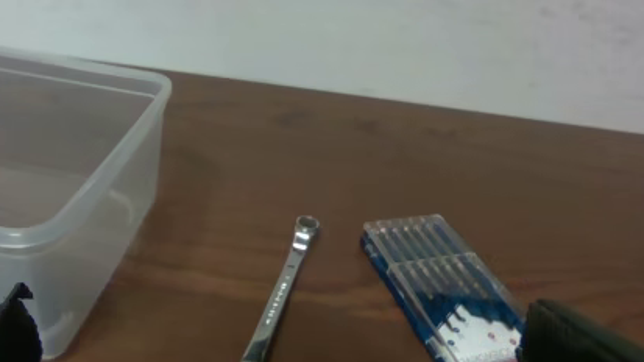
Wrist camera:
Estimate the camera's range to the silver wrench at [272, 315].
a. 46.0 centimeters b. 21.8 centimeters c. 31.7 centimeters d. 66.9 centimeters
c. 31.7 centimeters
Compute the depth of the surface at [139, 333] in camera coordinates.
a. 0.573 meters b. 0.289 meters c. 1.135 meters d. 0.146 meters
b. 0.289 meters
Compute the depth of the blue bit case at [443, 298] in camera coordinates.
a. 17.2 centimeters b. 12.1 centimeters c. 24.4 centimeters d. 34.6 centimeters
d. 34.6 centimeters
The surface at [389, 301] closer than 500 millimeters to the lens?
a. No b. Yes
b. Yes
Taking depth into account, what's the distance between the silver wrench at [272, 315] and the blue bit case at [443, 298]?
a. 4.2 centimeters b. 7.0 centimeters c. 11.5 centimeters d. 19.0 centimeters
c. 11.5 centimeters
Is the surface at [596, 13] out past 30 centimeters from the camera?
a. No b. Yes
b. Yes
